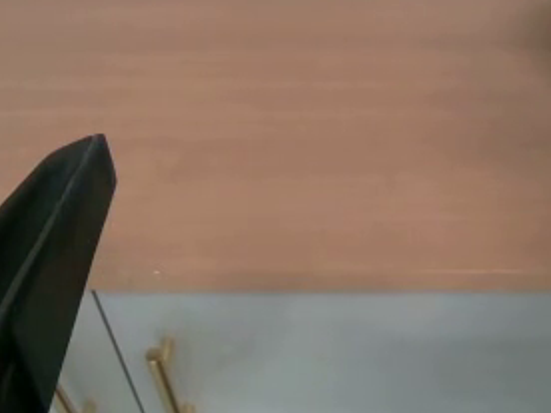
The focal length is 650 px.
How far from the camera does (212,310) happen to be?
37.9 cm

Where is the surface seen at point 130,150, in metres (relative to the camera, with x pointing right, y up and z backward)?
(-0.099, 0.039, -0.444)

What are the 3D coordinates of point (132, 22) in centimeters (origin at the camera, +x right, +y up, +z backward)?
(-12.7, 16.4, -56.8)

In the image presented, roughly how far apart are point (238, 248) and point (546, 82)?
0.900 ft

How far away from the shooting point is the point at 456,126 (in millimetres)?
444

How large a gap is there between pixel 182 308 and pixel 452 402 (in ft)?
0.74

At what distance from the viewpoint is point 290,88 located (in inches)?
19.06

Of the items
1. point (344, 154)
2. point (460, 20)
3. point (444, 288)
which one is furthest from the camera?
point (460, 20)

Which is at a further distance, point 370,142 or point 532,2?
point 532,2

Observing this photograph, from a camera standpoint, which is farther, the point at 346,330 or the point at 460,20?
the point at 460,20

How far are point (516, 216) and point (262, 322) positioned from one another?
0.17 metres

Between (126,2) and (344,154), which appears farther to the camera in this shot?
(126,2)

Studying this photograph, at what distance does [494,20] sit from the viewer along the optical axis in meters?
0.54

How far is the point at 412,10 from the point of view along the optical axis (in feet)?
1.83

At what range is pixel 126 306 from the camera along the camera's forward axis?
37.7cm

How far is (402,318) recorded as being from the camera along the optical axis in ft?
1.25

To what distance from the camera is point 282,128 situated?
453 millimetres

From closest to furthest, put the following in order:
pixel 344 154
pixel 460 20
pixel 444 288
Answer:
pixel 444 288, pixel 344 154, pixel 460 20

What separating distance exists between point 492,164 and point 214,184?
183mm

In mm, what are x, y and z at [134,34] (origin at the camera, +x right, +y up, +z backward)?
(-121, 149, -552)

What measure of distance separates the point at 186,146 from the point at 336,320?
0.520 ft

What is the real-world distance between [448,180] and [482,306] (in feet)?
0.28

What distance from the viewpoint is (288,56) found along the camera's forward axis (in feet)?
1.70
